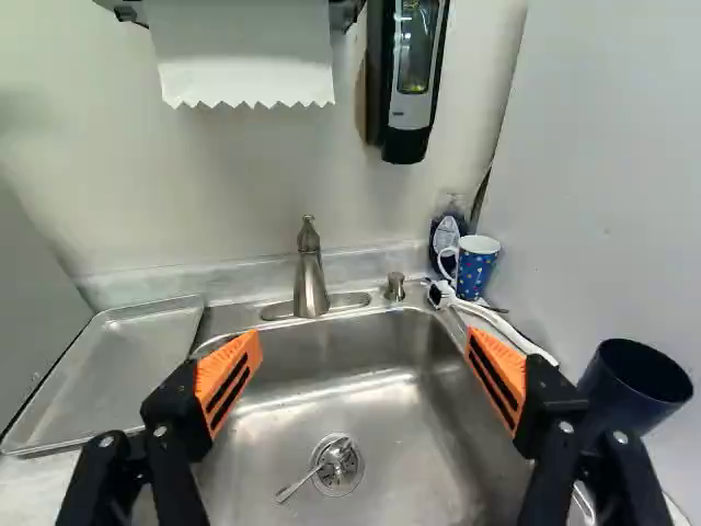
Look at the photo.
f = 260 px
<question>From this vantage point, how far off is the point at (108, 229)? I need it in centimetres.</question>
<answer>52 centimetres</answer>
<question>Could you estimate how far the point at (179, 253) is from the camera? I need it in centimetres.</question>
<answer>59 centimetres</answer>
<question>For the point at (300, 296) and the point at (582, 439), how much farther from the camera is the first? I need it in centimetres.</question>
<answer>49 centimetres</answer>
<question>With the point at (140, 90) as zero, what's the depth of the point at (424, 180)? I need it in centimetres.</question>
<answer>20 centimetres</answer>
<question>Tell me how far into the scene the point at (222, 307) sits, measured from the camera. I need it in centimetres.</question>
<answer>63 centimetres</answer>
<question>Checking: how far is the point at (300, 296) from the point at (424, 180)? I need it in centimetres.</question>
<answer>40 centimetres</answer>
